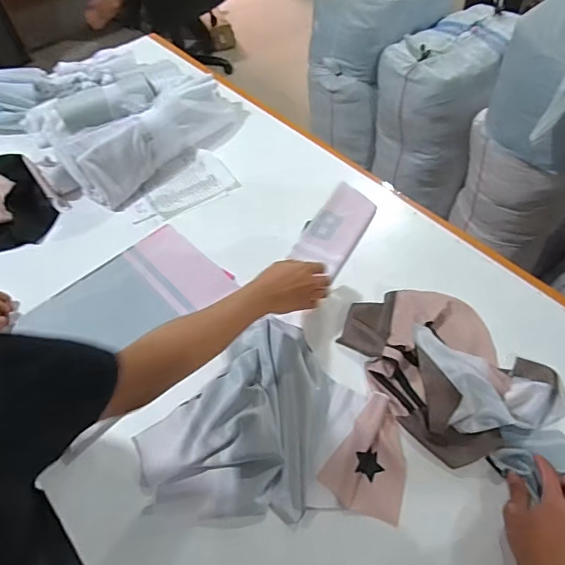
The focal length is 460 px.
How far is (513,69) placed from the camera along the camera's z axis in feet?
3.82

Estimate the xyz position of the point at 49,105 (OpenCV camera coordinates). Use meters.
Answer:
(-0.516, -0.393, 1.027)

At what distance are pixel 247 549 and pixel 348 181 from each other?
26.70 inches

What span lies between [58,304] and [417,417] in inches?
24.63

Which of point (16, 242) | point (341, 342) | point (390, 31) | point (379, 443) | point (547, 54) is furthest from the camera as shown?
point (390, 31)

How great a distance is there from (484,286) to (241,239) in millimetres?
461

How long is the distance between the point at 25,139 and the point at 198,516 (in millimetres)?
903

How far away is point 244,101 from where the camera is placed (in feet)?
3.77

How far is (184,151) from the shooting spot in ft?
3.37

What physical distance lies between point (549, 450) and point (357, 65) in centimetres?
125.1

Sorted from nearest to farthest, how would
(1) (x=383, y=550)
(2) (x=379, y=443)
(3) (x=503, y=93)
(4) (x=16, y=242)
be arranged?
(1) (x=383, y=550), (2) (x=379, y=443), (4) (x=16, y=242), (3) (x=503, y=93)

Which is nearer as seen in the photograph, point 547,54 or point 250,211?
point 250,211

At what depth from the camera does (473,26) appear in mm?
1385

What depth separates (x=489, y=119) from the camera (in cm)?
126.0

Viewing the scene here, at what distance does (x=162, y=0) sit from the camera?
2.41 metres

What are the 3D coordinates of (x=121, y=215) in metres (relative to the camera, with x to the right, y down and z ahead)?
(-0.323, -0.136, 0.938)

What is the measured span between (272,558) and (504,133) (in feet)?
3.88

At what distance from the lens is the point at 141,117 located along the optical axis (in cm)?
93.1

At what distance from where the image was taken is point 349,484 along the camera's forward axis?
630mm

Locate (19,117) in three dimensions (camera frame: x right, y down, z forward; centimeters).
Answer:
(-60.1, -37.7, 106.3)

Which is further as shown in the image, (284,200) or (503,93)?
(503,93)

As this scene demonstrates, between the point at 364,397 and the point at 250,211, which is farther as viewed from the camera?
the point at 250,211

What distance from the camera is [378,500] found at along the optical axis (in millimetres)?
624
